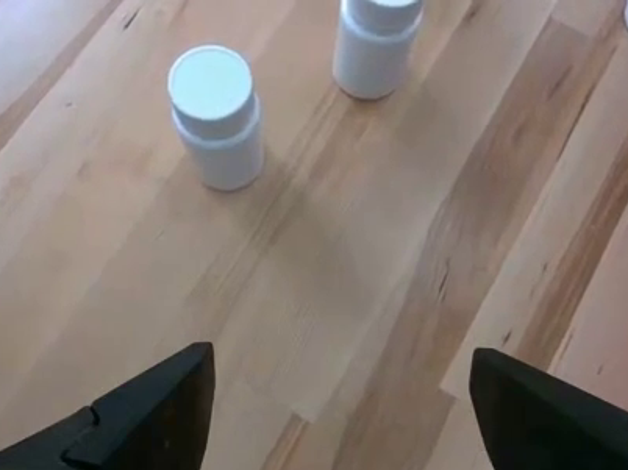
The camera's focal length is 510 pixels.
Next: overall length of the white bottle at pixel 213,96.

2.8 inches.

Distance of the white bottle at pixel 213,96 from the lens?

8.2 inches.

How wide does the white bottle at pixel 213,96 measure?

1.5 inches.

